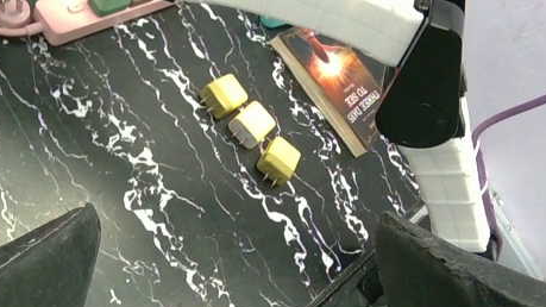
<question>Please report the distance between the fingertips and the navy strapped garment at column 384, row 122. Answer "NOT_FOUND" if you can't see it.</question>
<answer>NOT_FOUND</answer>
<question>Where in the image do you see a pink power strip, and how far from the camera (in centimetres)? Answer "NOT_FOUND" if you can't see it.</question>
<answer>column 63, row 14, 49.3 centimetres</answer>
